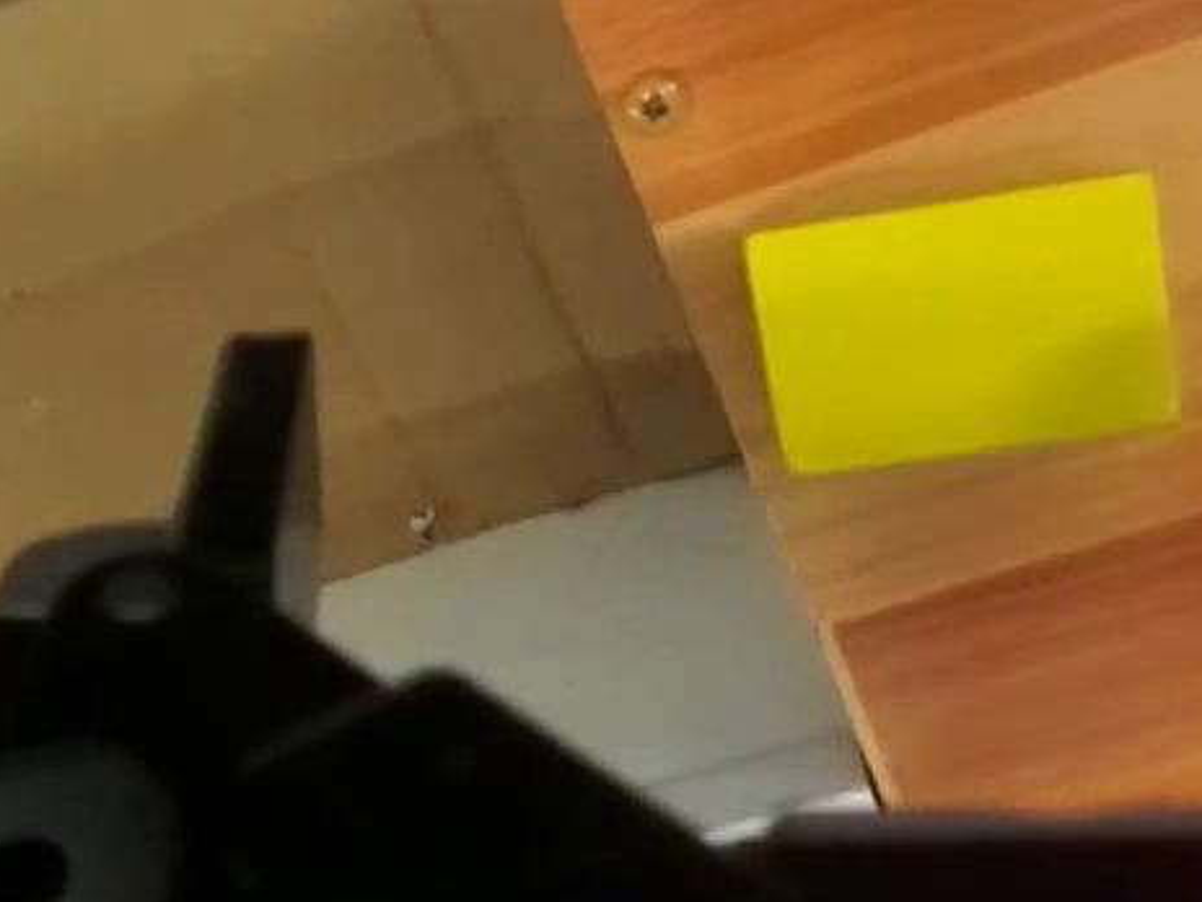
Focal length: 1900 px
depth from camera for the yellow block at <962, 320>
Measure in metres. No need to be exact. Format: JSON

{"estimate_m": 0.23}

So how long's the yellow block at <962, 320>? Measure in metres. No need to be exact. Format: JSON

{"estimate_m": 0.05}

